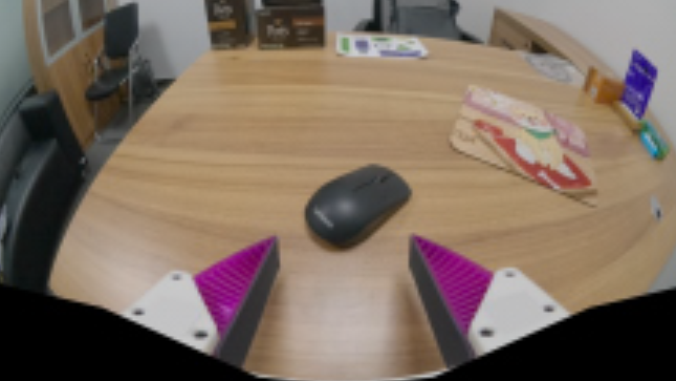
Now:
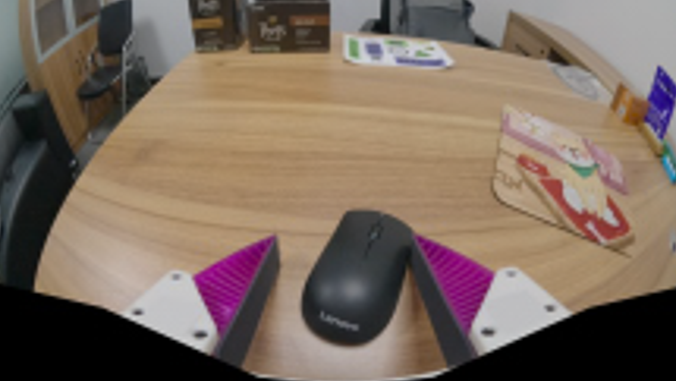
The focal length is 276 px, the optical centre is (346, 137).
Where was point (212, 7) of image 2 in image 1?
[226, 12]
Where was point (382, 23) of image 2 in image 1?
[374, 22]
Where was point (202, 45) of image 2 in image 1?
[217, 44]
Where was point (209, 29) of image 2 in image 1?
[223, 30]
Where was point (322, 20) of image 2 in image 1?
[318, 21]
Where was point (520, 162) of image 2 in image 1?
[476, 124]
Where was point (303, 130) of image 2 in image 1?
[304, 103]
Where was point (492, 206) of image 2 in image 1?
[448, 152]
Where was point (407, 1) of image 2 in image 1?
[397, 2]
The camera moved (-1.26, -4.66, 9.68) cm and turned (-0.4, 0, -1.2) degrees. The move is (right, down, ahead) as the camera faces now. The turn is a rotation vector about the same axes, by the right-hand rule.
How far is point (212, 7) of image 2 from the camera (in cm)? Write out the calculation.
Same point in image 1: (226, 12)
Lens distortion: too large to triangulate
Depth by eye ~ 42.4 cm
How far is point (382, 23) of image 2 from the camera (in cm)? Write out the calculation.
Same point in image 1: (374, 22)
Lens distortion: too large to triangulate
Depth by eye ~ 116.7 cm
